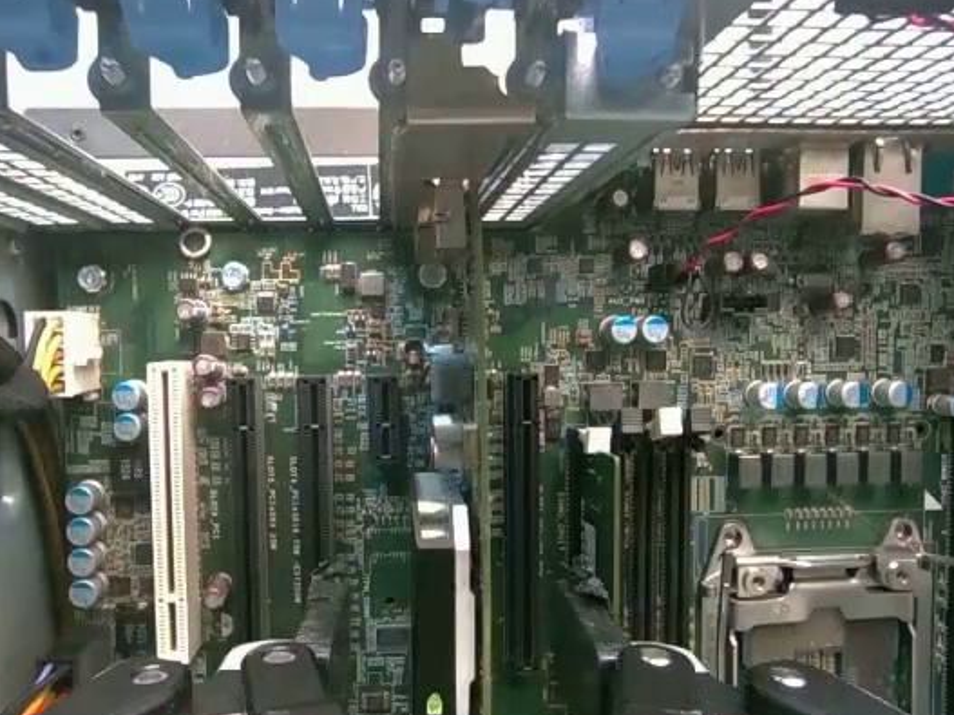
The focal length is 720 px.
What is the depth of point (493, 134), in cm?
11.2
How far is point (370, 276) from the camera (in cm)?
21.1
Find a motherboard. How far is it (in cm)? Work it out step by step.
Pixel: (712, 442)
Endpoints: (80, 517), (948, 447)
Apparent size = √((948 - 80)² + (517 - 447)²) = 871 px
Actual size ≈ 26.9 cm
Depth = focal length × actual size / apparent size = 720 × 26.9 / 871 = 22.2 cm
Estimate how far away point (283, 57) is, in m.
0.100
